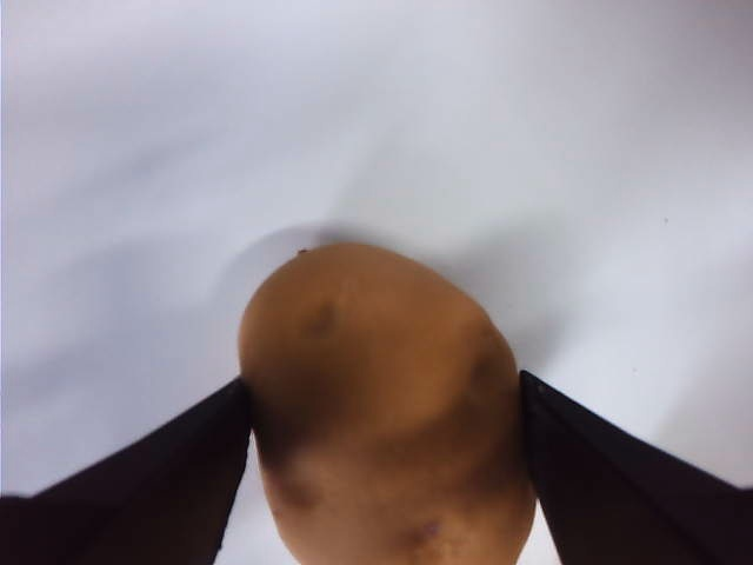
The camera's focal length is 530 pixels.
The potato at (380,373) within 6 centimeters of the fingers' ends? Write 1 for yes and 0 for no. 1
